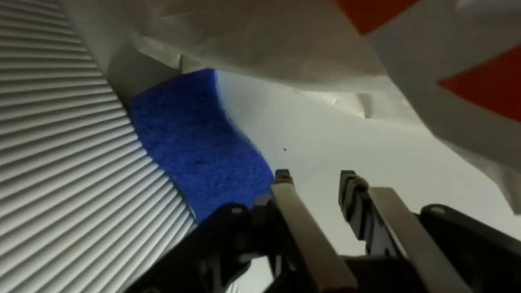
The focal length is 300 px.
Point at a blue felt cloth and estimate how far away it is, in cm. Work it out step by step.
Pixel: (206, 157)
Opposite edges: (162, 168), (234, 127)
Apparent size = √((234 − 162)² + (168 − 127)²) = 83 px
True size ≈ 6.0 cm
Depth = focal length × true size / apparent size = 300 × 6.0 / 83 = 21.7 cm
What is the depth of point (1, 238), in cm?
12.6
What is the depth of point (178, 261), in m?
0.086
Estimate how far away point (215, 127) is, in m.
0.208
